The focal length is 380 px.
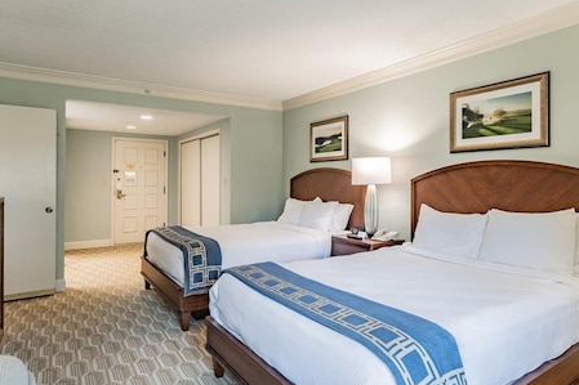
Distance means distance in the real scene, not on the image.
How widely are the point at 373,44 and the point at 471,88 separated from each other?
97 cm

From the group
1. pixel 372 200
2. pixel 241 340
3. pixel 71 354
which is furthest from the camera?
pixel 372 200

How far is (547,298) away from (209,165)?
18.0 feet

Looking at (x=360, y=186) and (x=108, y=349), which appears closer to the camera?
(x=108, y=349)

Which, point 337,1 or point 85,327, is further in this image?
point 85,327

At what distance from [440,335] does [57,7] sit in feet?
10.5

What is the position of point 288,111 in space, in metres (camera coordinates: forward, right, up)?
(5.99, -0.01, 1.29)

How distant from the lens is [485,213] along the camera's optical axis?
10.3 feet

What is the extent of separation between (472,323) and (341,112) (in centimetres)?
358

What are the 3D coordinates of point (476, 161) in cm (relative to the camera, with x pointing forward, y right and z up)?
(325, 165, 28)

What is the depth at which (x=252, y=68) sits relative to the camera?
13.8ft

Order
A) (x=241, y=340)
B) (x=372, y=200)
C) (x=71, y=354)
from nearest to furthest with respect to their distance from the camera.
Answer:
1. (x=241, y=340)
2. (x=71, y=354)
3. (x=372, y=200)

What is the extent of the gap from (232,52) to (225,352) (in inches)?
104

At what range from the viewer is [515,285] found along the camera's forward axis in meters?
2.20

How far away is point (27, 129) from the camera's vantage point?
429 cm

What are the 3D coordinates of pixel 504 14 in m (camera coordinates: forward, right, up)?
(2.70, 1.61, 1.33)

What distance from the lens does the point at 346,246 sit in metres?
3.98

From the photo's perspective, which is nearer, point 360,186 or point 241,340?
point 241,340

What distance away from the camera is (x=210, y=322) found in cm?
266

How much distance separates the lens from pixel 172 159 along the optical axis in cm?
825

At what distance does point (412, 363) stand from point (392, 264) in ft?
4.60

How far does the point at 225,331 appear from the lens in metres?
2.48

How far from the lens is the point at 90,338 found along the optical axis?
3304mm
